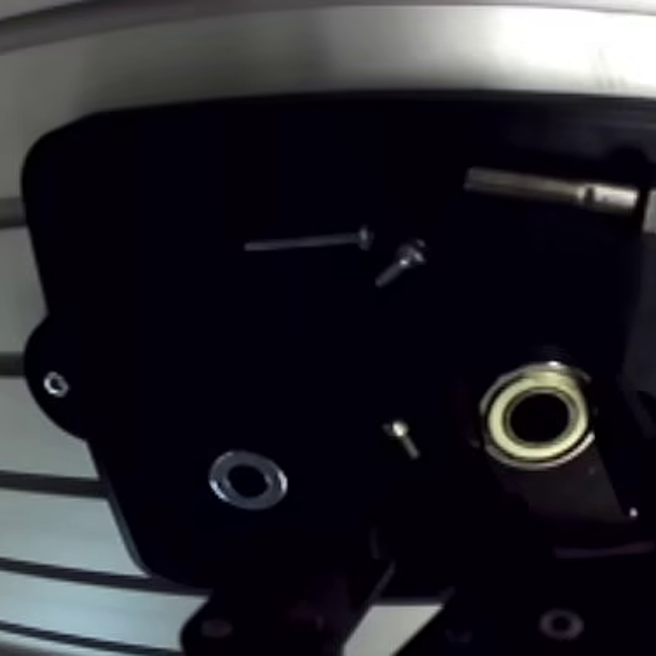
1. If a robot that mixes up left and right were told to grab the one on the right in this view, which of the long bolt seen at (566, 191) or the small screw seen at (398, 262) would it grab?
The small screw.
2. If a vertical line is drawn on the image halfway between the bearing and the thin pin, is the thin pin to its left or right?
Left.
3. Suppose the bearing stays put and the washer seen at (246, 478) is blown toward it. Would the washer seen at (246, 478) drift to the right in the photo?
Yes.
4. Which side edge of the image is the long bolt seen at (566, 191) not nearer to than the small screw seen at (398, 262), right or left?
Left.
